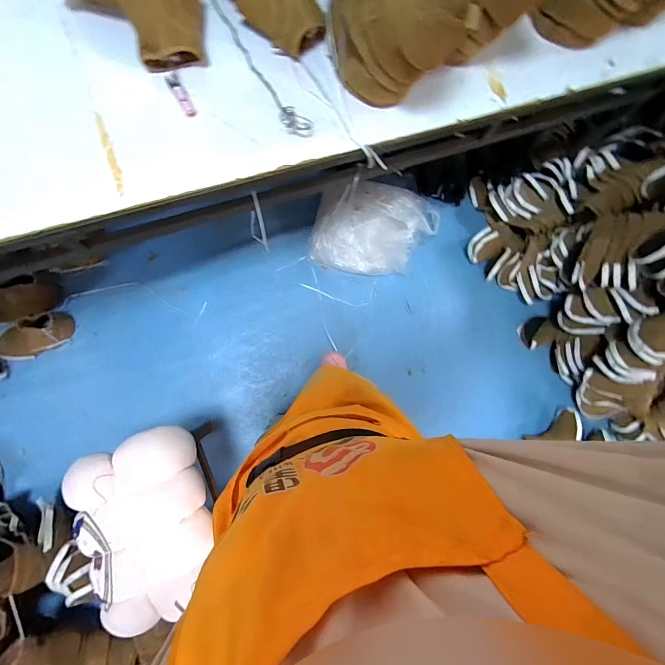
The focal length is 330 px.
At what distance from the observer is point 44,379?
1.28m

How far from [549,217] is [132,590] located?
187.5 centimetres

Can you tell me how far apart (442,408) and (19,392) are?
1706mm

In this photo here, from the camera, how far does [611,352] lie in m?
1.26

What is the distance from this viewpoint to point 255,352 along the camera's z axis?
1385 mm

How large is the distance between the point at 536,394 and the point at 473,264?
649mm

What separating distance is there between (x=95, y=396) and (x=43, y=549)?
0.50m

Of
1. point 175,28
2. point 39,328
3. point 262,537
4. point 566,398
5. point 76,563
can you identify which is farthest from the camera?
point 566,398

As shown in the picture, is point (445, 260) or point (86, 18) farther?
point (445, 260)

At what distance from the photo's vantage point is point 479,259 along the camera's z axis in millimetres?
1487

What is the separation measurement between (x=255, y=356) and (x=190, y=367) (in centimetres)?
27.0

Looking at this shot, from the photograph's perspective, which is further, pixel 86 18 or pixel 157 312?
pixel 157 312

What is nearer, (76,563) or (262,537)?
(262,537)

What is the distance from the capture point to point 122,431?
50.14 inches

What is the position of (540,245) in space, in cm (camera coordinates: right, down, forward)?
(90.2, -37.7, 143.8)

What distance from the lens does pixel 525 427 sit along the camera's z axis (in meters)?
1.48

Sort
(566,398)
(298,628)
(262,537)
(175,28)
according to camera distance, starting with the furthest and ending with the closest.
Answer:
(566,398), (175,28), (262,537), (298,628)

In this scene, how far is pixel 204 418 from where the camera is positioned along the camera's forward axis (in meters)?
1.30

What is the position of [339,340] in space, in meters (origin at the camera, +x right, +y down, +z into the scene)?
(0.032, 0.036, 1.454)

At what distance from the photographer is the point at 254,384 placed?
1350 mm

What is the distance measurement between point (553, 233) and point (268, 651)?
66.04 inches

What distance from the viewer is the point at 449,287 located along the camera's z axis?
1.49 metres

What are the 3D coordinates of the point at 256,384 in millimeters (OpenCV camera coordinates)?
(-310, 212, 1352)
